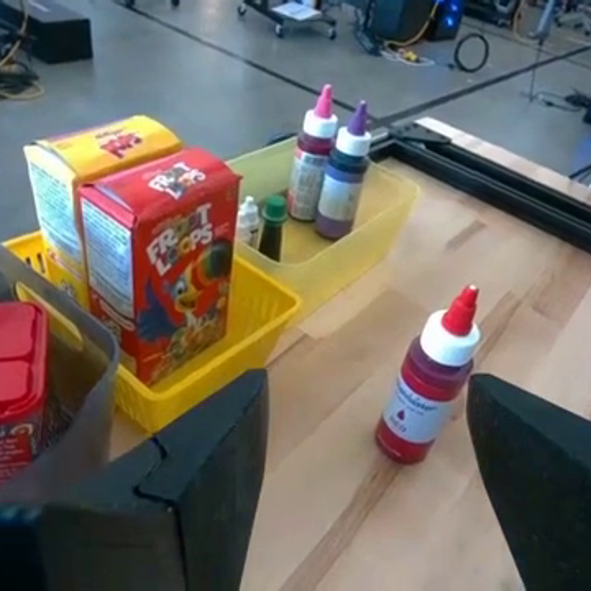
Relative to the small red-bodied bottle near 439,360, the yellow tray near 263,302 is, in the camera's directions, 9.4 cm left, 2.8 cm up and 7.1 cm forward.
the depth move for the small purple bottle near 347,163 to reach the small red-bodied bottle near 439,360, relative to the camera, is closer
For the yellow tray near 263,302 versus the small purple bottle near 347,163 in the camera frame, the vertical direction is down.
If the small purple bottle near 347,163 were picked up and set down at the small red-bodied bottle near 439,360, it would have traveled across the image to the right.
